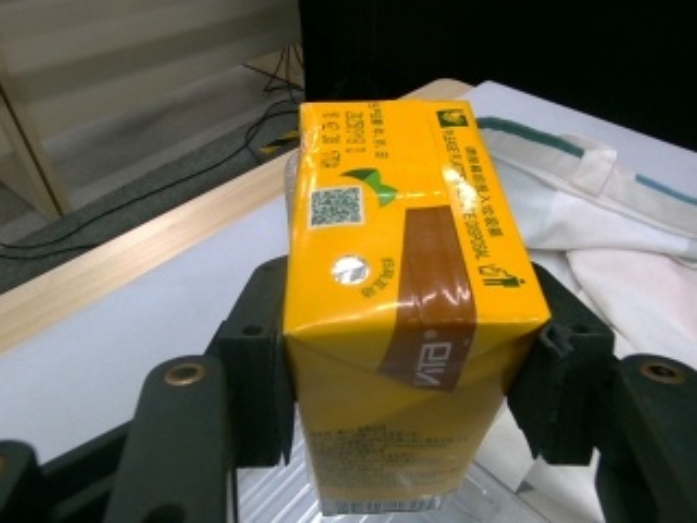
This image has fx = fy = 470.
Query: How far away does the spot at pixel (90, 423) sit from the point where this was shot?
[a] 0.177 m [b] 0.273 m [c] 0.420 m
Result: [b]
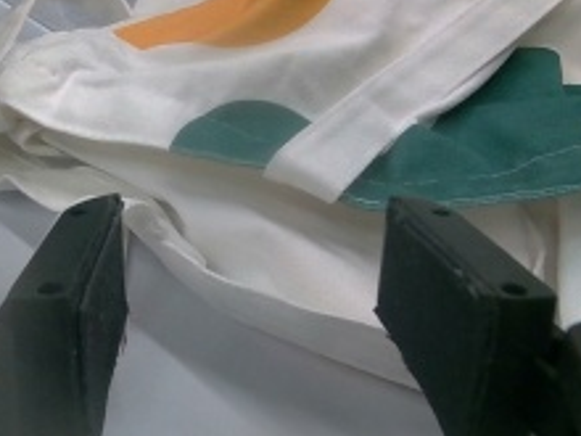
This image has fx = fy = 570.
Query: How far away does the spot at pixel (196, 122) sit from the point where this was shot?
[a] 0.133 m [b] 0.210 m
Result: [b]
